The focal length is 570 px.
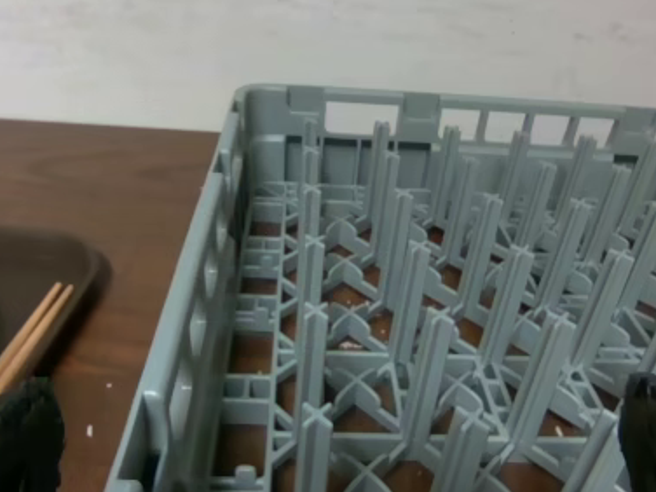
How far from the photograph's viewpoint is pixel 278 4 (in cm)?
53.1

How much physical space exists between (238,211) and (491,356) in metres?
0.179

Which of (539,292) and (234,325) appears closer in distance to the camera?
(234,325)

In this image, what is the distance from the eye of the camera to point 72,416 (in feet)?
0.954

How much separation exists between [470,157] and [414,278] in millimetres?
209

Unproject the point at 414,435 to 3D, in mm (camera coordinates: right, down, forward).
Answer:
(42, 91, 276)

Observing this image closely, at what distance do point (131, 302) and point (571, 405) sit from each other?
26.6 cm

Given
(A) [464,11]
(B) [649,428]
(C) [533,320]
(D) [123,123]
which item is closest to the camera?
(B) [649,428]

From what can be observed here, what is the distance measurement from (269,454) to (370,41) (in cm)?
41.8

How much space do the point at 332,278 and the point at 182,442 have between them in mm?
191

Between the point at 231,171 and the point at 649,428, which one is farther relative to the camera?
the point at 231,171

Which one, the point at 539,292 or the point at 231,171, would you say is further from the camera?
the point at 539,292

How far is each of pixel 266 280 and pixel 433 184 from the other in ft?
0.575

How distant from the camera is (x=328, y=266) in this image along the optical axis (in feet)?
1.289

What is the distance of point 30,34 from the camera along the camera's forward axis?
1.801 ft

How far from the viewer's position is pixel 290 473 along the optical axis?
0.259m

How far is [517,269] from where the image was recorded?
29.8 cm

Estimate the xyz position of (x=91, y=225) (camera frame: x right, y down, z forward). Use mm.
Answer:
(-182, -16, 436)

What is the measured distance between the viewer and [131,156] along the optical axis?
0.542 meters

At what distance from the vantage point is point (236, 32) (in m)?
0.546

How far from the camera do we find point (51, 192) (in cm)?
47.4

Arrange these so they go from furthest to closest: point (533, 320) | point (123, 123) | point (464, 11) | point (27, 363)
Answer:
1. point (123, 123)
2. point (464, 11)
3. point (533, 320)
4. point (27, 363)

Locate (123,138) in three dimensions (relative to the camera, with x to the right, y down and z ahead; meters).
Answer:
(-0.208, -0.110, 0.571)
